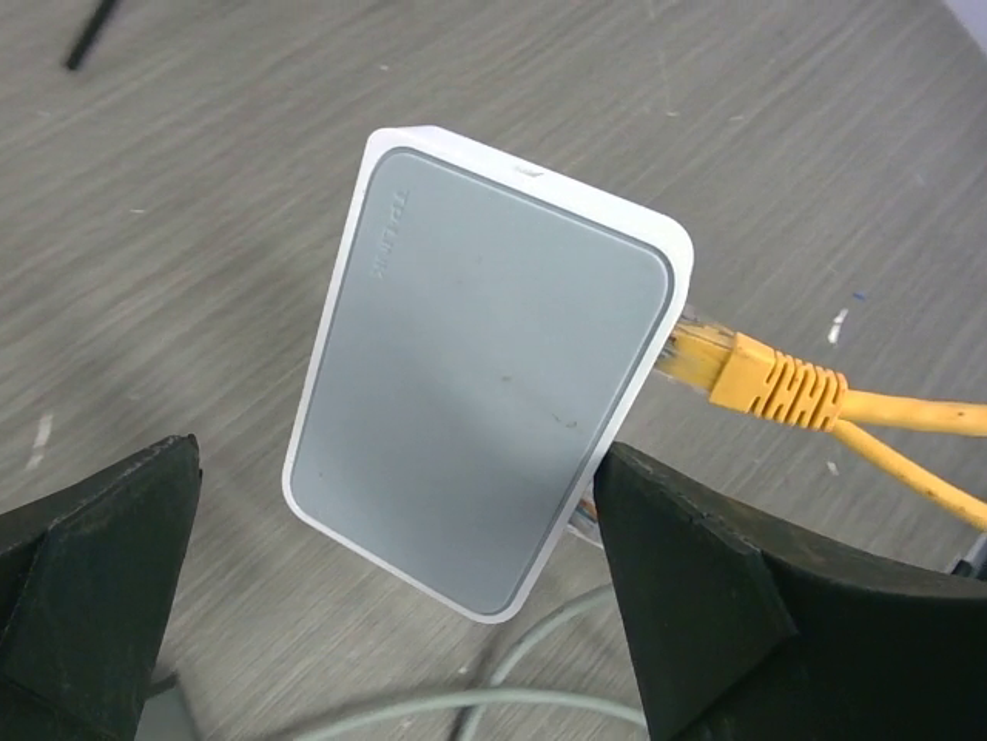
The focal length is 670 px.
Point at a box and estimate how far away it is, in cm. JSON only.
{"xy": [491, 386], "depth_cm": 13.7}
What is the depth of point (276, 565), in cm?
29.7
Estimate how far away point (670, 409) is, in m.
0.367
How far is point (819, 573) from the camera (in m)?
0.071
